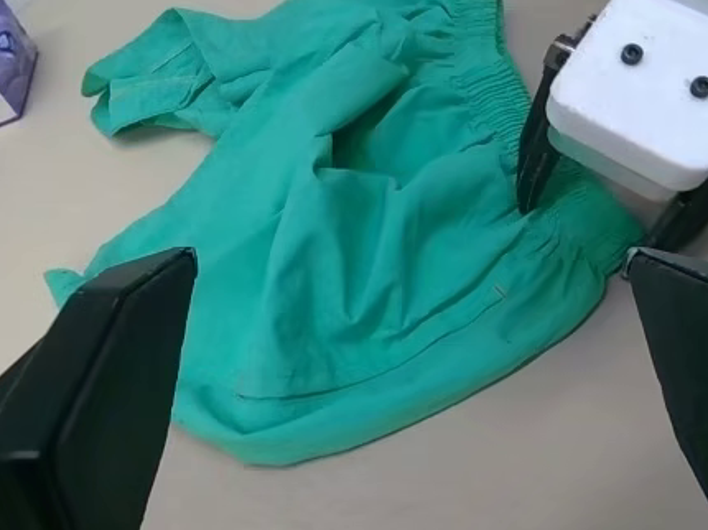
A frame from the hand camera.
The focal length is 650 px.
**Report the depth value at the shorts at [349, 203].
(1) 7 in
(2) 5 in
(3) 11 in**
(3) 11 in

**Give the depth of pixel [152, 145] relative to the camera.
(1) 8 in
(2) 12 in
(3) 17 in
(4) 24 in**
(3) 17 in

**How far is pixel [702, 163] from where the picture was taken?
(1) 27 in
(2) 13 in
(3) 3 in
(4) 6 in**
(4) 6 in

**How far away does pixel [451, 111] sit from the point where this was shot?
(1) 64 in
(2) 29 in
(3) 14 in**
(3) 14 in

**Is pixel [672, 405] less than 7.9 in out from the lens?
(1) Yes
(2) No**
(1) Yes

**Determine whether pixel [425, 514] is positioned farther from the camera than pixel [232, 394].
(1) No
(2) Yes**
(1) No

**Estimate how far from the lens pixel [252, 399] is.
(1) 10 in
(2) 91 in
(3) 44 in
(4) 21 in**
(1) 10 in

